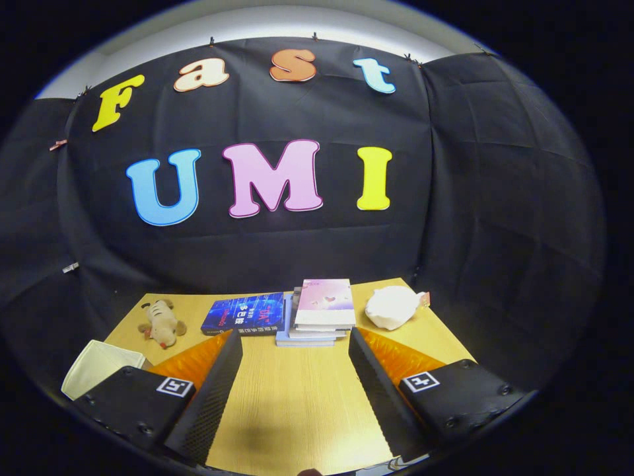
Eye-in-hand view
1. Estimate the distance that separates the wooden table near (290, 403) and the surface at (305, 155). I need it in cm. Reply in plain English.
roughly 83 centimeters
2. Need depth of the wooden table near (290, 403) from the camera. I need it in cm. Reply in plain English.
About 32 centimeters.
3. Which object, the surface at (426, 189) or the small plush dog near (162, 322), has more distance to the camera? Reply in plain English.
The farther one is the surface at (426, 189).
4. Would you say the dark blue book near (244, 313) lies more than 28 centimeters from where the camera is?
Yes.
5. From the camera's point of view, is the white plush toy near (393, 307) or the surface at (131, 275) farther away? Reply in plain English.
Probably the surface at (131, 275).
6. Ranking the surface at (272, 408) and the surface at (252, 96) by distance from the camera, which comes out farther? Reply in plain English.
It's the surface at (252, 96).
